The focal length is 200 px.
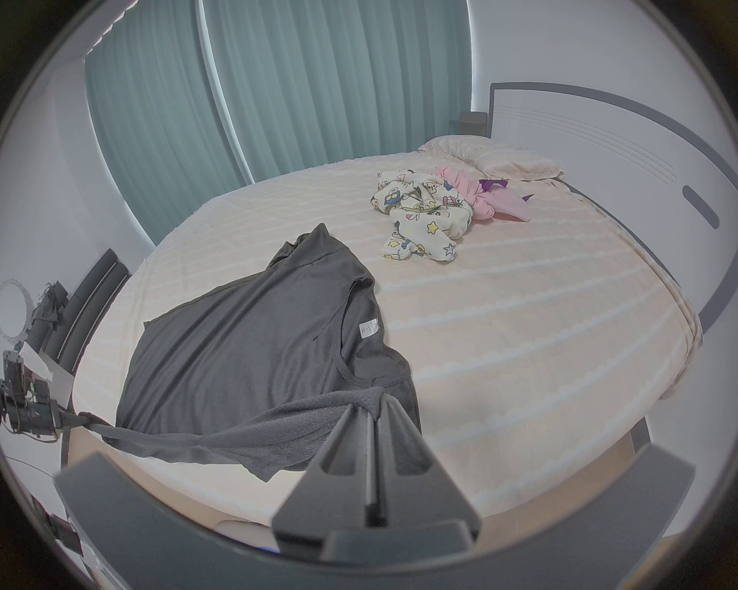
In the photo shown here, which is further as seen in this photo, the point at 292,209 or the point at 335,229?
the point at 292,209

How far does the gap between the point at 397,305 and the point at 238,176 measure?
5.897ft

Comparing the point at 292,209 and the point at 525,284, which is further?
the point at 292,209

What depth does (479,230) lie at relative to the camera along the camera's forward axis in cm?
41.6

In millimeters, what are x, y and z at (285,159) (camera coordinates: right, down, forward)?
(-642, -1048, 1281)

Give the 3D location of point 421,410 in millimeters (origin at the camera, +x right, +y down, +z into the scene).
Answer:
(60, 129, 202)

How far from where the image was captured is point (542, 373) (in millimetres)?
199

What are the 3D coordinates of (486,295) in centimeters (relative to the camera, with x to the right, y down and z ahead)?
(19.2, 0.0, 29.5)

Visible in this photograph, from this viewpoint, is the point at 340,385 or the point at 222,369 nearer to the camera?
the point at 340,385

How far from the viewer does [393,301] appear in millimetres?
312

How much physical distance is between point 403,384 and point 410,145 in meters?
1.701

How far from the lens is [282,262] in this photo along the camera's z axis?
0.400m

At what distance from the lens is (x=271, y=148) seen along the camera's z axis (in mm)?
1201

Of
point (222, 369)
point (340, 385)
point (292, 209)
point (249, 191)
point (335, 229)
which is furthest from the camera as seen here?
point (249, 191)

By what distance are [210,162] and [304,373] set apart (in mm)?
1925

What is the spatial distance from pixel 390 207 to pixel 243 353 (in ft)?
1.470

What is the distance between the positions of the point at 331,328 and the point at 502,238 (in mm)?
408

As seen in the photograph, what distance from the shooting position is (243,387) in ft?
0.776

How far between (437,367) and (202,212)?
1.426 metres

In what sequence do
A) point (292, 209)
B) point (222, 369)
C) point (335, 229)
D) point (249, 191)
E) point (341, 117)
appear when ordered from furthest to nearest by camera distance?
point (341, 117), point (249, 191), point (292, 209), point (335, 229), point (222, 369)

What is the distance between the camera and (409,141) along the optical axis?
129.1 cm

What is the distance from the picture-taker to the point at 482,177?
0.598 meters

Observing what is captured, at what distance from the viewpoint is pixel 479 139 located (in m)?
0.868
